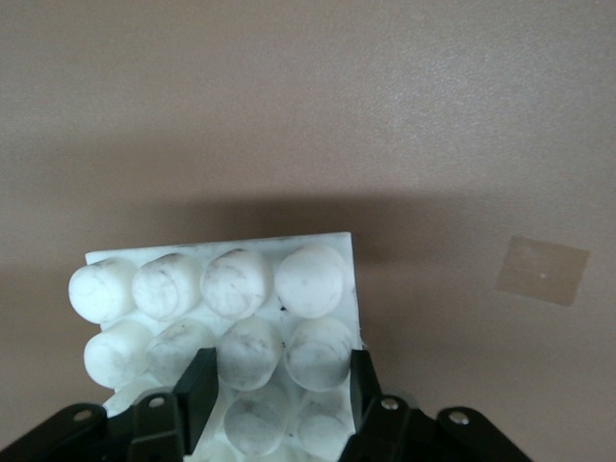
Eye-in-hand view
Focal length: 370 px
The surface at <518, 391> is 0.0 cm above the table.
